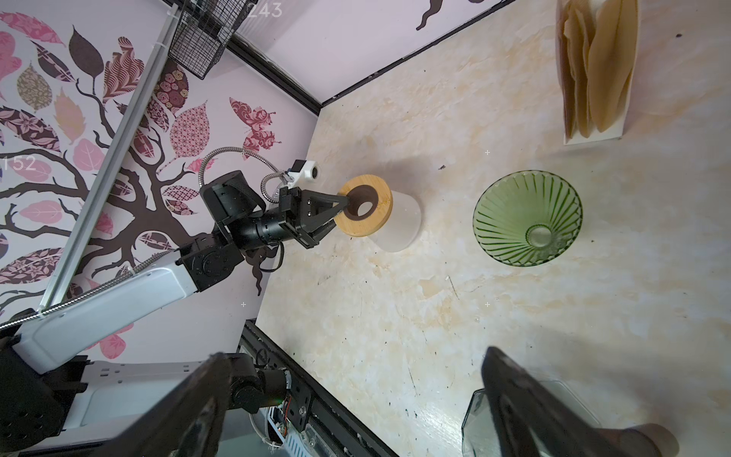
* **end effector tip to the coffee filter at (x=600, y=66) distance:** 14.1 in
